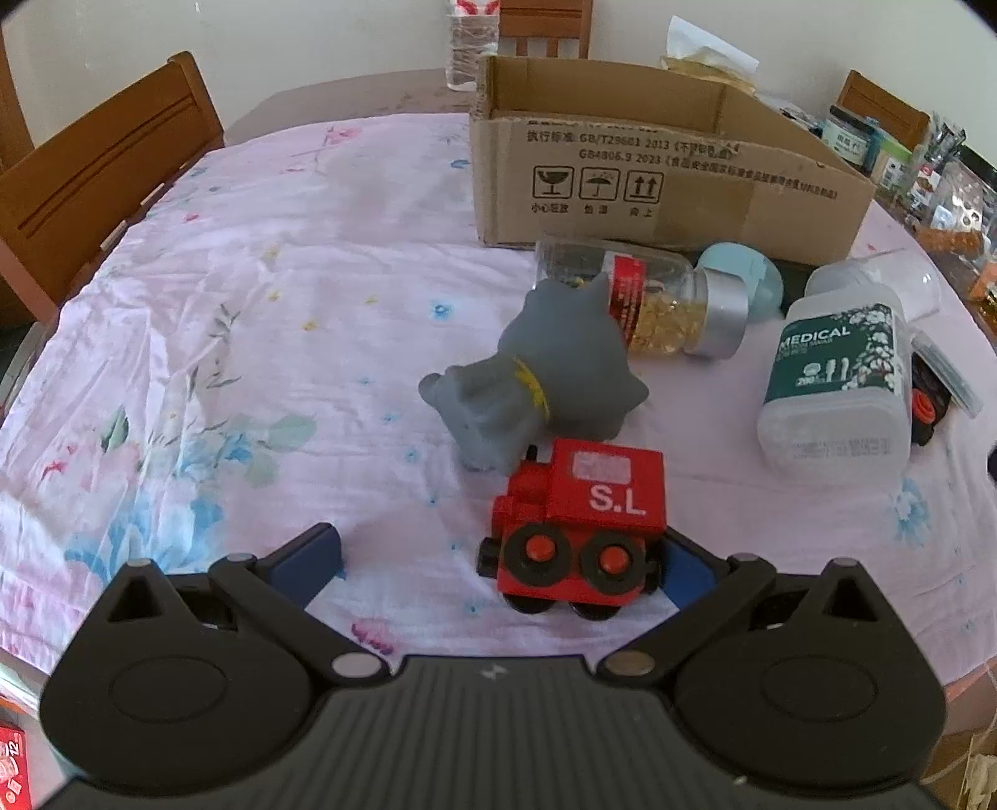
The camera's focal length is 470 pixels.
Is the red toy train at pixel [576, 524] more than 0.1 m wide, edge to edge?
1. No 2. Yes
1
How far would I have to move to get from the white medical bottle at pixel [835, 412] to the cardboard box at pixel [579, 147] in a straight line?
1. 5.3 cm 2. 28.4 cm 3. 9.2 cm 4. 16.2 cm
4
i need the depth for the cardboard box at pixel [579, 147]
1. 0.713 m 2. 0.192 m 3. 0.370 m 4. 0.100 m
2
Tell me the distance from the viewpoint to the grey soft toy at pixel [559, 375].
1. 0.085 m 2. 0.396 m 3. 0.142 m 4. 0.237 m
3
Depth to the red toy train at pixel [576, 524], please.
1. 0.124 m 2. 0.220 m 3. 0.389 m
1
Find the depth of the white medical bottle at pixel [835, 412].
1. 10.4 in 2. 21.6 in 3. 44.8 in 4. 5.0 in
4
